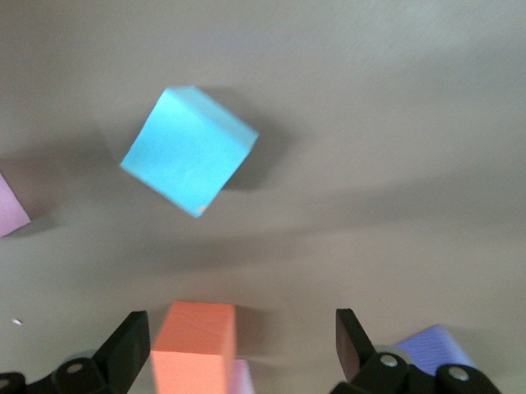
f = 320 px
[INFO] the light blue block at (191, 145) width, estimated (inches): 2.3
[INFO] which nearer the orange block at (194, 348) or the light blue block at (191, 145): light blue block
